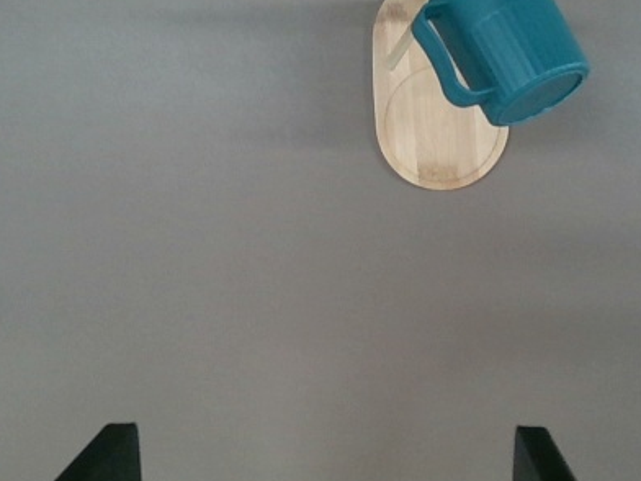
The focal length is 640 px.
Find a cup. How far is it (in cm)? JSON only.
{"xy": [494, 25], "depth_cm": 41.4}
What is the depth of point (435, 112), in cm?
65.8
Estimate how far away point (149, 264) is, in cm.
69.5
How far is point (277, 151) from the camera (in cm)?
67.7
